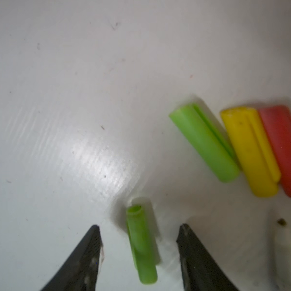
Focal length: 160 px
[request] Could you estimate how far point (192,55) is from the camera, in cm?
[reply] 8.4 cm
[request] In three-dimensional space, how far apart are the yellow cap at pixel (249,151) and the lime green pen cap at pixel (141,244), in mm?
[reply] 75 mm
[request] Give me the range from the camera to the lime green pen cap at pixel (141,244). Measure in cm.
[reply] 9.7 cm
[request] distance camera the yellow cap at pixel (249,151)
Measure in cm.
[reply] 7.7 cm
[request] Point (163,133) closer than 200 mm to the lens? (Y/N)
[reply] Y
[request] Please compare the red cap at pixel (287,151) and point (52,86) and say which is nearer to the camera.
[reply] the red cap at pixel (287,151)
